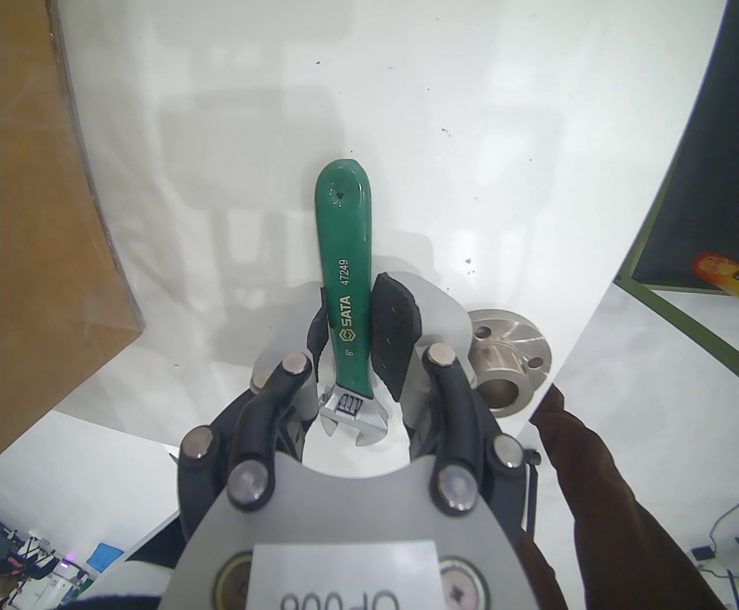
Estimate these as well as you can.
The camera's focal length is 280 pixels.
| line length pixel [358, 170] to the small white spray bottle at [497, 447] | no small white spray bottle visible |
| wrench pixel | [343, 254] |
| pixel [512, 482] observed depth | 6 cm |
